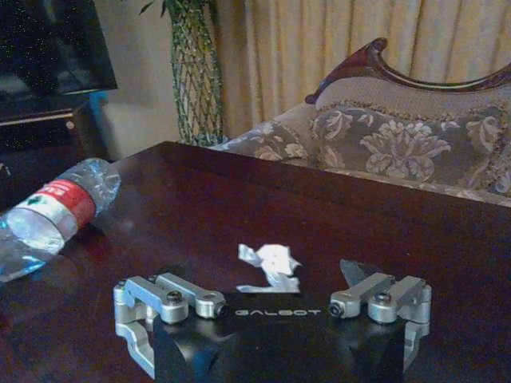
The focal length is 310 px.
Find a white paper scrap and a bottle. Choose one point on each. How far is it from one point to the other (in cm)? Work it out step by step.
White paper scrap: pixel (271, 266), depth ≈ 25.3 cm
Bottle: pixel (49, 214), depth ≈ 31.6 cm
Difference across the image ≈ 22.4 cm
Depth difference = 31.6 − 25.3 = 6.3 cm
Distance = √(difference across the image² + depth difference²) = √(22.4² + 6.3²) = 23.3 cm
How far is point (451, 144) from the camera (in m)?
1.128
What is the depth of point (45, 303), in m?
0.277
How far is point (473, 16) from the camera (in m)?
1.537
